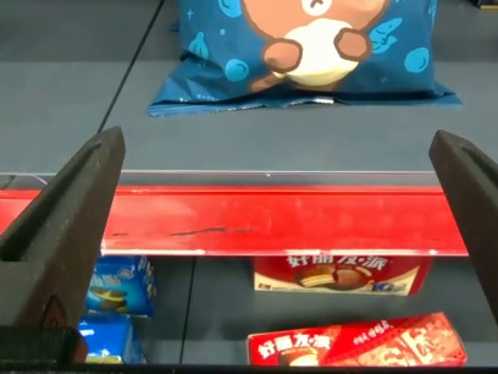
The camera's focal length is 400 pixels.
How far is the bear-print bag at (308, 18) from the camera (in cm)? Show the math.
Actual size ≈ 17.2 cm
Endpoints: (180, 24), (434, 14)
Size in the image = √((434 - 180)² + (24 - 14)²) = 254 px
Depth = focal length × actual size / size in the image = 400 × 17.2 / 254 = 27.1 cm
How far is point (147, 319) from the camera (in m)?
0.602
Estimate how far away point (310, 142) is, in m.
0.254
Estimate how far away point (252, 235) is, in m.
0.242
